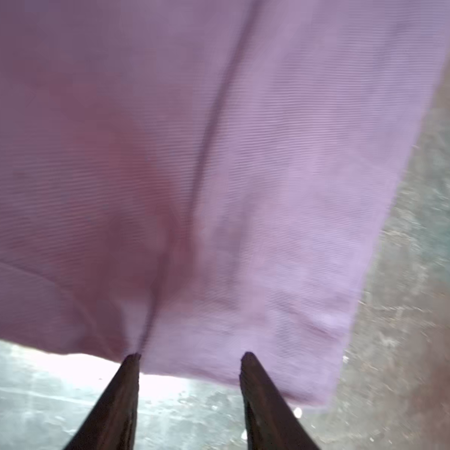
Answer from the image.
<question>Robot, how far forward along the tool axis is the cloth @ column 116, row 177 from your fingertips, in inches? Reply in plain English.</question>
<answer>Measured along the approach axis, the fingertips are short of the cloth @ column 116, row 177 by 2.1 inches.</answer>
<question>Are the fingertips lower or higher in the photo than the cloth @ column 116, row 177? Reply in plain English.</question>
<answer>In the photo, the fingertips appear lower than the cloth @ column 116, row 177.</answer>
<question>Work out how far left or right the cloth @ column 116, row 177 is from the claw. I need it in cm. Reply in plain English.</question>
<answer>Centering the tool tip on the cloth @ column 116, row 177 calls for a sideways translation of 3.5 centimeters left.</answer>
